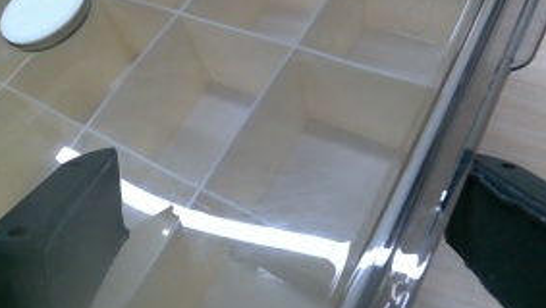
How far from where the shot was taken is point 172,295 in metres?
0.145

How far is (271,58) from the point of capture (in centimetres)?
16.9

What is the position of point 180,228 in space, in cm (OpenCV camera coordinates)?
(-3.0, 2.4, 13.3)

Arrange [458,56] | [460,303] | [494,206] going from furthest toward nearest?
[460,303] → [458,56] → [494,206]

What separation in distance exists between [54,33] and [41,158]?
0.270 ft

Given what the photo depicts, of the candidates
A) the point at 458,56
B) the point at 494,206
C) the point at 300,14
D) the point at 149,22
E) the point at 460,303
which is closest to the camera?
the point at 494,206

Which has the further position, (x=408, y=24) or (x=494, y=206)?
(x=408, y=24)

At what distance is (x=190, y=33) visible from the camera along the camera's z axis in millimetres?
182

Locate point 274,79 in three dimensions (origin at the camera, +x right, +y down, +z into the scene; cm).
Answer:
(0.0, -2.7, 15.3)

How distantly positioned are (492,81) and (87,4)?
0.133 meters

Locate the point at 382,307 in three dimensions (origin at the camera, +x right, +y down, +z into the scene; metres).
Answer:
(0.021, 0.030, 0.083)

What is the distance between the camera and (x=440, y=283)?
6.10 inches

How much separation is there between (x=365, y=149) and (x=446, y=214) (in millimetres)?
92

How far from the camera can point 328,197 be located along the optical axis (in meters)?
0.176

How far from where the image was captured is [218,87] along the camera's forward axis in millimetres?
208

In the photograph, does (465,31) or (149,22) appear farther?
(149,22)

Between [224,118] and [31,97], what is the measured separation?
8.9 centimetres

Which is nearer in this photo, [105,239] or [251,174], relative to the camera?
[105,239]

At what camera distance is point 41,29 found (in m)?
0.140

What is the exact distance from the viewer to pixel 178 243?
0.134 meters

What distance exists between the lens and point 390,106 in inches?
6.13

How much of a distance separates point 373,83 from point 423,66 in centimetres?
6.3

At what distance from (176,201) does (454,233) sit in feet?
0.287
